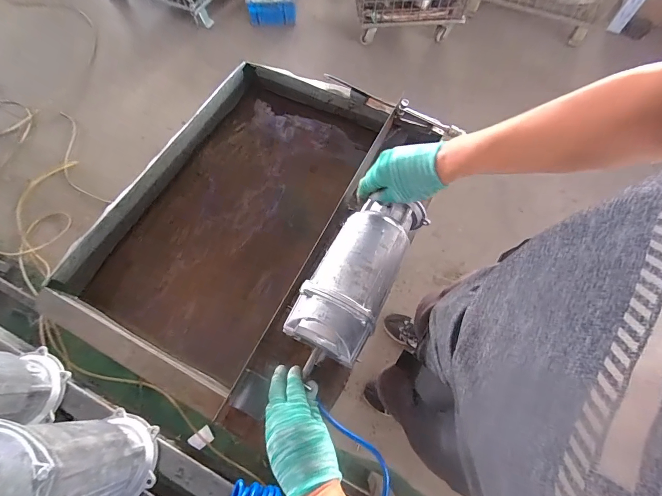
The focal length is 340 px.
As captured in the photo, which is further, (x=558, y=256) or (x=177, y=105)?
(x=177, y=105)

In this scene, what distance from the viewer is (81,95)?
2.050m

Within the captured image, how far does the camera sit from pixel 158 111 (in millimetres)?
1878

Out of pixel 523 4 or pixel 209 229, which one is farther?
pixel 523 4

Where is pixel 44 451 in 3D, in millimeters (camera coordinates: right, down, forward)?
(-278, 197, 325)

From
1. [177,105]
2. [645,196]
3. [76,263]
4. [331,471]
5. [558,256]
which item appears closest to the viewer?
[645,196]

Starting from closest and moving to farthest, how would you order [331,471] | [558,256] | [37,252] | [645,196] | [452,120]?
[645,196], [558,256], [331,471], [37,252], [452,120]

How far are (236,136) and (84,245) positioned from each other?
1.467ft

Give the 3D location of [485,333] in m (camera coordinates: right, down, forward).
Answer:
(0.154, 0.086, 0.336)

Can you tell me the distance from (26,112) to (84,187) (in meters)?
0.744

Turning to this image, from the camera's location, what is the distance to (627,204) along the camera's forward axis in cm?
24.6

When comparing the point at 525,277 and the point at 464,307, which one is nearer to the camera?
the point at 525,277

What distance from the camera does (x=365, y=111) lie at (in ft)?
2.772

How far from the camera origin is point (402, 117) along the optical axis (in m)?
0.779

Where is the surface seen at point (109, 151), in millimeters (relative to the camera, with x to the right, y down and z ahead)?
(-1141, -494, 1726)

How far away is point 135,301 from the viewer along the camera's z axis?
28.05 inches

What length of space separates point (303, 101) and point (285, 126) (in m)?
0.085

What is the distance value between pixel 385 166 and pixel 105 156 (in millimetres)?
1788

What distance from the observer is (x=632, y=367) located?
184mm

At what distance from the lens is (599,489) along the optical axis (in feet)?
0.555

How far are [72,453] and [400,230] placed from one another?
50.7 centimetres

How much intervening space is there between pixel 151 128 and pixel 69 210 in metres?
0.599

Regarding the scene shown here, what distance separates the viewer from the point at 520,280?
0.333 metres
